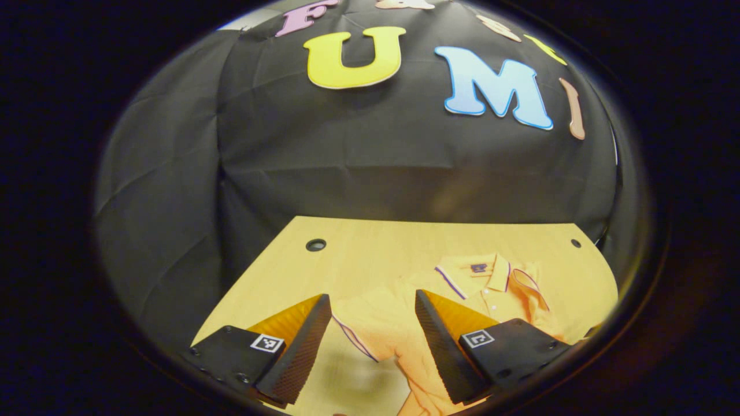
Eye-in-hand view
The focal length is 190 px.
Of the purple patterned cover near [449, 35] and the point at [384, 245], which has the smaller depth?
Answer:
This photo doesn't show any purple patterned cover.
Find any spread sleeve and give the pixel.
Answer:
[370, 323]
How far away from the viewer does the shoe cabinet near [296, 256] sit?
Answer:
I don't see the shoe cabinet anywhere in the frame.
